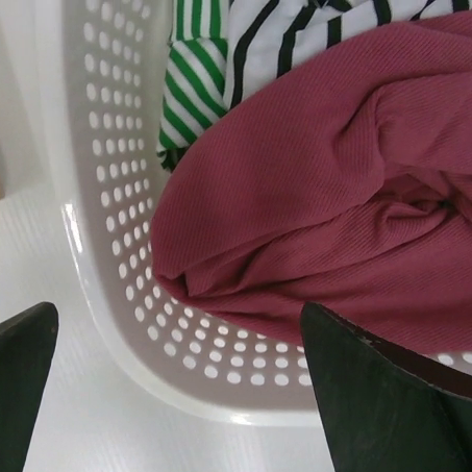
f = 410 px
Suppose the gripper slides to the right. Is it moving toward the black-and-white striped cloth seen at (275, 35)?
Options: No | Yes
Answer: Yes
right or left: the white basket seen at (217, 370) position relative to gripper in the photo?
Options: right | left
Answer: right
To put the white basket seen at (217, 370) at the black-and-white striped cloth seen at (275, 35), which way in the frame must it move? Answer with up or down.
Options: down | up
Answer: up
